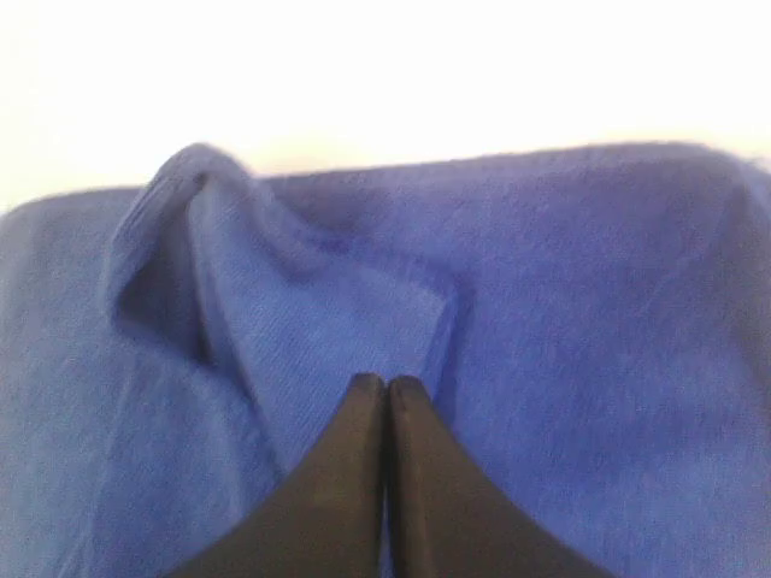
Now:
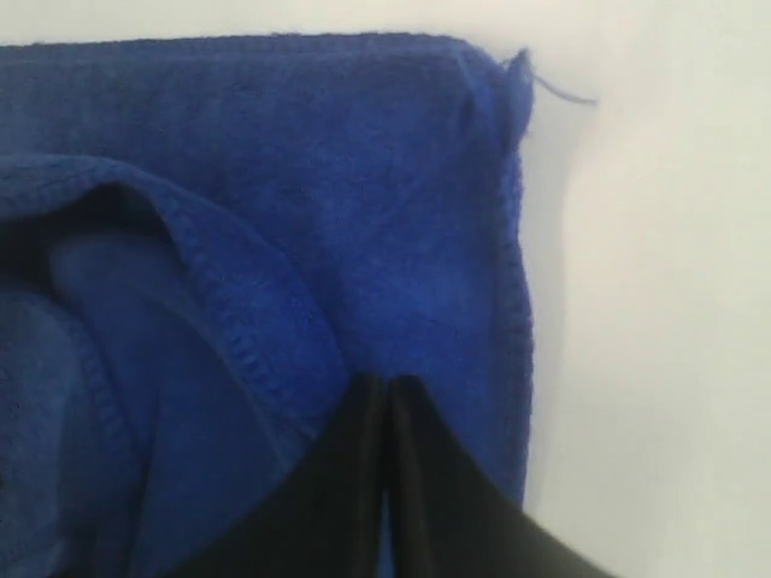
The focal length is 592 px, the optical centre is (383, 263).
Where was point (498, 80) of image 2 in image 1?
[759, 171]
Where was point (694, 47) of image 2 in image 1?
out of view
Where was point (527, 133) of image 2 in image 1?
out of view
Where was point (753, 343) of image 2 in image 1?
out of view
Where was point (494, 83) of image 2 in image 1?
[756, 174]
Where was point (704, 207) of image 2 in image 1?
out of view
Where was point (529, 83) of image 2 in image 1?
out of view
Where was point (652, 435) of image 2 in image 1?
out of view
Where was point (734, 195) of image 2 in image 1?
out of view
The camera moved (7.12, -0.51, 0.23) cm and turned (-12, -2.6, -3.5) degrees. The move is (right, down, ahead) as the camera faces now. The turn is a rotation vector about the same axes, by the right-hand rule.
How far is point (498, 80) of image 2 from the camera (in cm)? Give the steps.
Same point in image 1: (759, 171)
Lens distortion: small
Without the rotation = (759, 171) rotated by (12, 2.6, 3.5) degrees = (829, 59)
Disparity in x = 829 - 498 = 331 px
Pixels from centre = 829 - 383 = 446 px
Depth = (focal length * move right - pixels from centre * move ahead) / disparity = (592 * 7.12 - 446 * 0.23) / 331 = (4215.04 - 102.58) / 331 = 4112.46 / 331 = 12.4 cm
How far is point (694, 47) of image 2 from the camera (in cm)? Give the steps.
Same point in image 1: out of view, so can't triangulate
Depth by eye ≈ 11.0 cm
